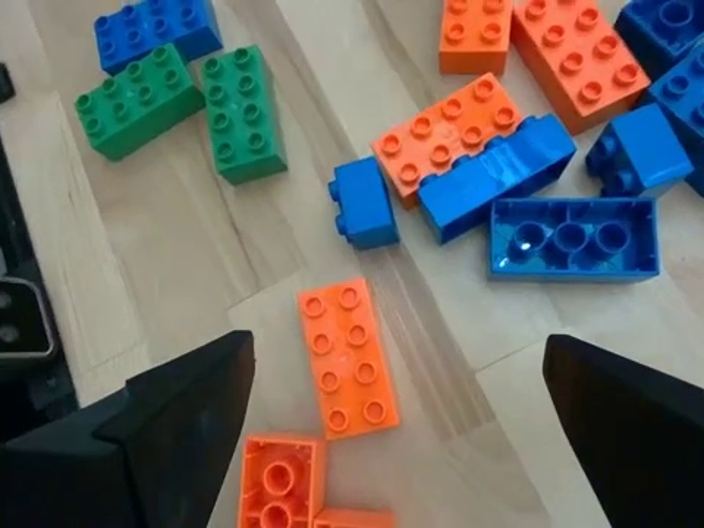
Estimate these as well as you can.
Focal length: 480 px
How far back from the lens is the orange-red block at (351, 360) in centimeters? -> 20.0 cm
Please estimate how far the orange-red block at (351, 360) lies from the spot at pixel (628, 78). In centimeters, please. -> 16.7 cm
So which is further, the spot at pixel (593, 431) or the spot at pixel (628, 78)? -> The spot at pixel (628, 78)
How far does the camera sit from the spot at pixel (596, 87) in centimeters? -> 20.3 cm
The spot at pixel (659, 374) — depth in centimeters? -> 8.4 cm
